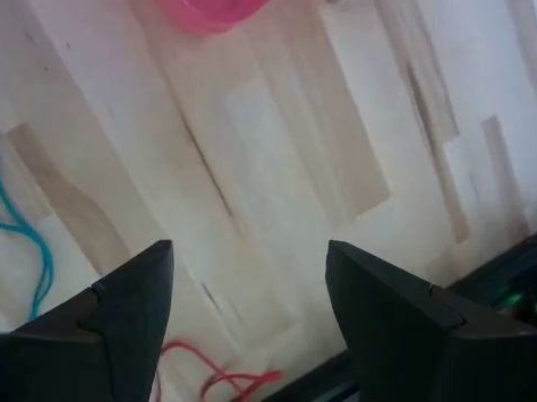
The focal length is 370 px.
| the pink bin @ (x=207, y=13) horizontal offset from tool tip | Left 16 mm |
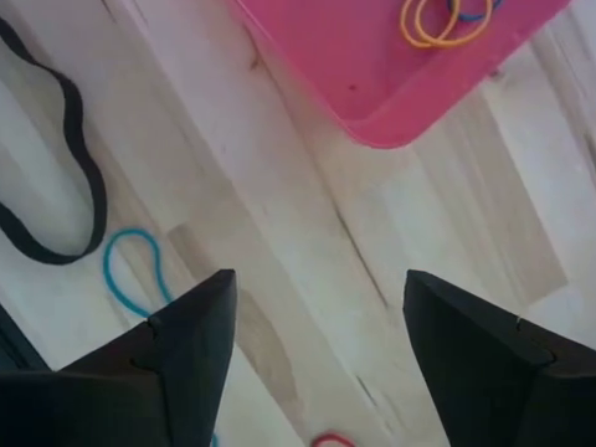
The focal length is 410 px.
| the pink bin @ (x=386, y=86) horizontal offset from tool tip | Right 38 mm |
